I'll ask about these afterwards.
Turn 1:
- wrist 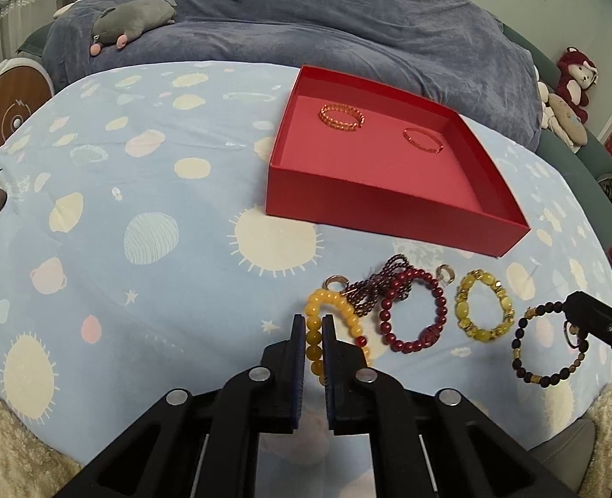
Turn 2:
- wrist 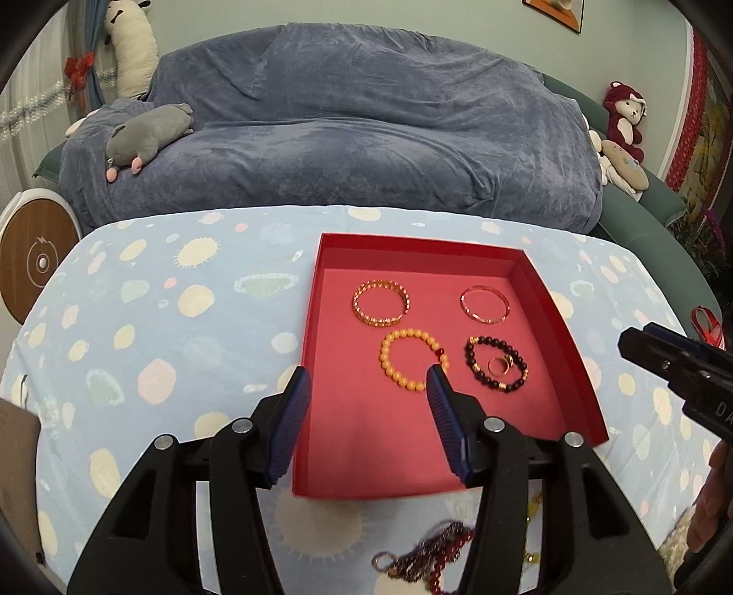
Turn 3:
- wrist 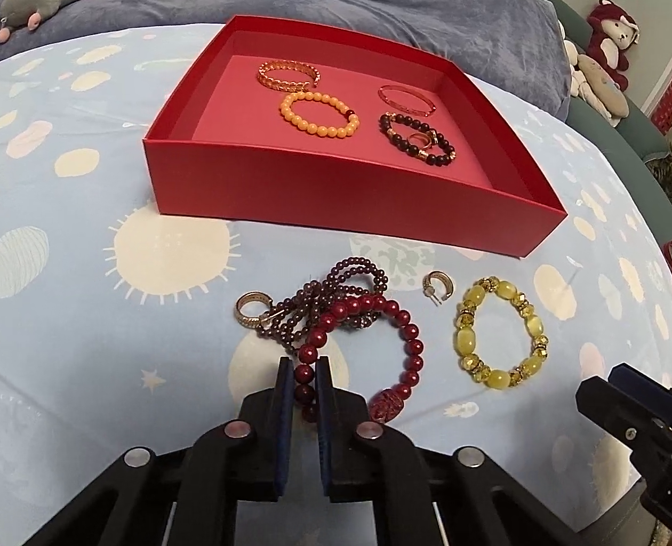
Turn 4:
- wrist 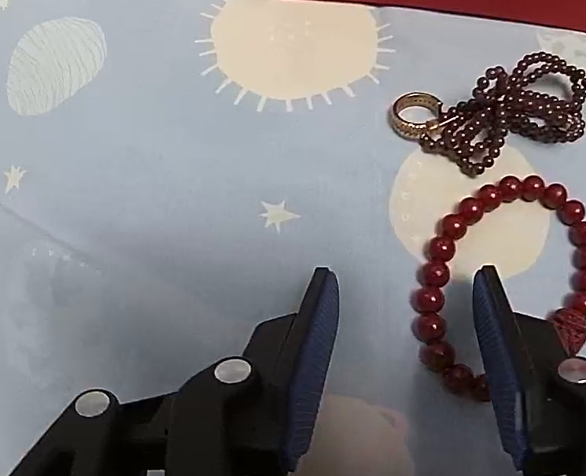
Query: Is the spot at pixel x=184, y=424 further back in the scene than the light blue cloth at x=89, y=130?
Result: No.
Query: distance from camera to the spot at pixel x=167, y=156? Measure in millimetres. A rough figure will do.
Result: Approximately 147 millimeters.
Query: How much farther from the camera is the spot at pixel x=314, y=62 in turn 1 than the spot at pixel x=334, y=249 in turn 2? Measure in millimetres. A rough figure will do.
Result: 430 millimeters.
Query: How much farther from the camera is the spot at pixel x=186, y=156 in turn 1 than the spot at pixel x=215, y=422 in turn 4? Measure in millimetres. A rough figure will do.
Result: 157 millimeters.
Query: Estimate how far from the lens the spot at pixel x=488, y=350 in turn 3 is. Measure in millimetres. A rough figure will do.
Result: Approximately 162 millimeters.
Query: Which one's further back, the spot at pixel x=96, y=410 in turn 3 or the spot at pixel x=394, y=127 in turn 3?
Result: The spot at pixel x=394, y=127 in turn 3.
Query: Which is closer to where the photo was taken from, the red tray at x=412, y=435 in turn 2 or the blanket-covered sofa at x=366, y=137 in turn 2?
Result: The red tray.
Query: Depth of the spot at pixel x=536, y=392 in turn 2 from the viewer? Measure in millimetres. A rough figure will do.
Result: Approximately 227 millimeters.
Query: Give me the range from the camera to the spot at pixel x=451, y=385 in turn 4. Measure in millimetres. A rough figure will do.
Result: Approximately 118 millimeters.
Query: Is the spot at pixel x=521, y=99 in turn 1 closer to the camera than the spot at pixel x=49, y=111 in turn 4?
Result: No.
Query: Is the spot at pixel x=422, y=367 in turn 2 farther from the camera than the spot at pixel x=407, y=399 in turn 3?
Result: Yes.
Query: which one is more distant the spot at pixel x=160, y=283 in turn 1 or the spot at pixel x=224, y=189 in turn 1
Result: The spot at pixel x=224, y=189 in turn 1.
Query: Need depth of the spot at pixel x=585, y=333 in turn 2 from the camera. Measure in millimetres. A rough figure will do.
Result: Approximately 283 millimeters.
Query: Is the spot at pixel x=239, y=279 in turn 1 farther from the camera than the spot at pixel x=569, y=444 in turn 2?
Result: Yes.
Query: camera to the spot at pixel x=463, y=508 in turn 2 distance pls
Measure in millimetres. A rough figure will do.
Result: Approximately 158 millimeters.
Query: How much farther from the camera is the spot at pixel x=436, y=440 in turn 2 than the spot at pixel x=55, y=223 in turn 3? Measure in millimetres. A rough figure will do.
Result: 65 millimeters.
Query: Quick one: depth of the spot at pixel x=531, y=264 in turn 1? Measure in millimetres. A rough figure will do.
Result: Approximately 237 millimeters.
